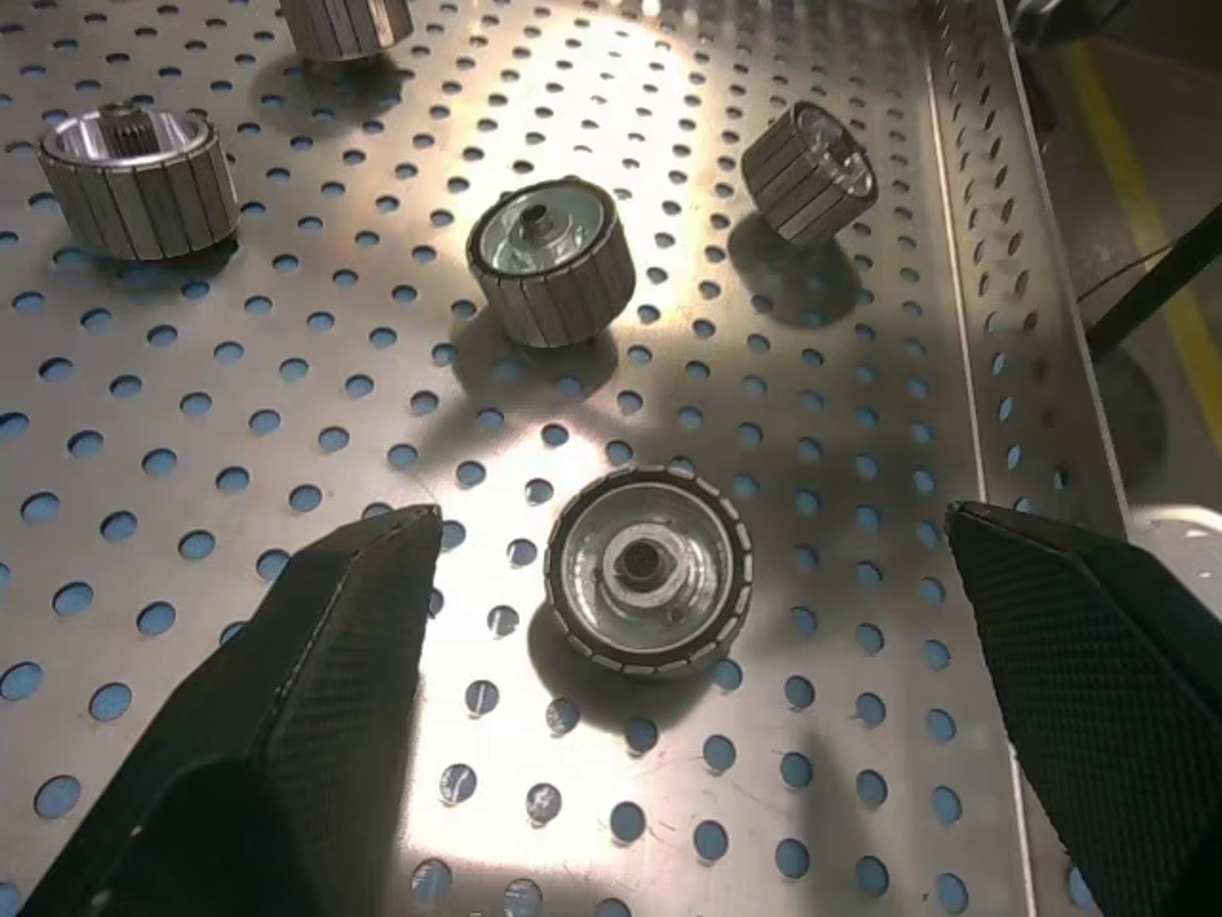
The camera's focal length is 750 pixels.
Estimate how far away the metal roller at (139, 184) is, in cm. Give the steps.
True span ≈ 3.4 cm
Edges: (116, 104), (160, 258)
Apparent span = √((160 - 116)² + (258 - 104)²) = 160 px
Depth = focal length × true span / apparent span = 750 × 3.4 / 160 = 15.9 cm
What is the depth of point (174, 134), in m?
0.163
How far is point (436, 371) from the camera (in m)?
0.171
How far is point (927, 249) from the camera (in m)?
0.237
